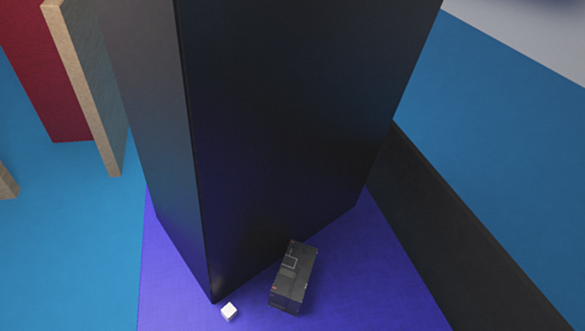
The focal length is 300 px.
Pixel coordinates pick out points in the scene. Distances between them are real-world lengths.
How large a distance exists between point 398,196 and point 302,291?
1.491 feet

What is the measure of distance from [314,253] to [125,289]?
3.491 feet

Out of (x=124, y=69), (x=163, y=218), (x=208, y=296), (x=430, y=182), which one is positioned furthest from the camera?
(x=430, y=182)

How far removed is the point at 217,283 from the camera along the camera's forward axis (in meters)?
0.56

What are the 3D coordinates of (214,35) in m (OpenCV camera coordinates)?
(-0.067, -0.112, 0.261)

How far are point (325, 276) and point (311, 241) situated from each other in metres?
0.09

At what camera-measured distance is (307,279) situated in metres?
0.60

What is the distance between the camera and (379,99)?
54.6 cm

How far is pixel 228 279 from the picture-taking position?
0.58m

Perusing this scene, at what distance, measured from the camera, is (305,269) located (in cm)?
61.3

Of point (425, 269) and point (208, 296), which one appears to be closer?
point (208, 296)

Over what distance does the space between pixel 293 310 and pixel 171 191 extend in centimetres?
33.2

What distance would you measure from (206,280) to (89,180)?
1.51 m

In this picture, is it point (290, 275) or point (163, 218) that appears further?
point (163, 218)

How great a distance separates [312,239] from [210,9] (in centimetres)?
60.2

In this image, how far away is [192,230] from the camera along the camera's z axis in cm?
47.8

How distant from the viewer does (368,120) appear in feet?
1.87

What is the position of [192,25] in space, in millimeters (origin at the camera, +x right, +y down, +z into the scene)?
(-81, -112, 243)

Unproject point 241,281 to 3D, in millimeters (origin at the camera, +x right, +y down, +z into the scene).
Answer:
(-106, 239, 624)

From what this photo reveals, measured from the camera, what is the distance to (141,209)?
5.235 feet

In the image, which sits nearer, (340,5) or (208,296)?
(340,5)

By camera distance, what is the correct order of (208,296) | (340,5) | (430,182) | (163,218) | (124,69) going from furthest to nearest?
(430,182) → (163,218) → (208,296) → (124,69) → (340,5)

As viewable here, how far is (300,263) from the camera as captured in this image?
0.62 meters
